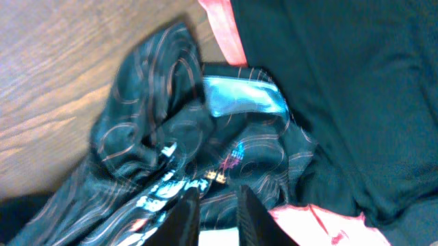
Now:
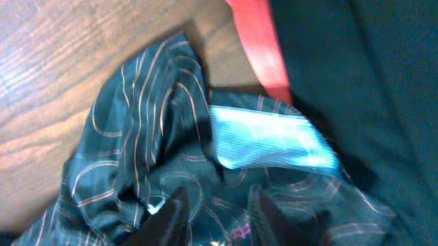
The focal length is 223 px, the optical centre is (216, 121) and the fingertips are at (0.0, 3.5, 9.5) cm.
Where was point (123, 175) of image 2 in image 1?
[141, 130]
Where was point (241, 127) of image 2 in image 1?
[225, 90]
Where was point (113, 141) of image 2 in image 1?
[129, 107]
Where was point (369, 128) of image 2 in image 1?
[304, 91]
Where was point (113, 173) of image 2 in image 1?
[132, 133]
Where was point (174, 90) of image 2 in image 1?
[177, 64]
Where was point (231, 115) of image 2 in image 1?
[219, 82]
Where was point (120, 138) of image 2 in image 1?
[135, 104]
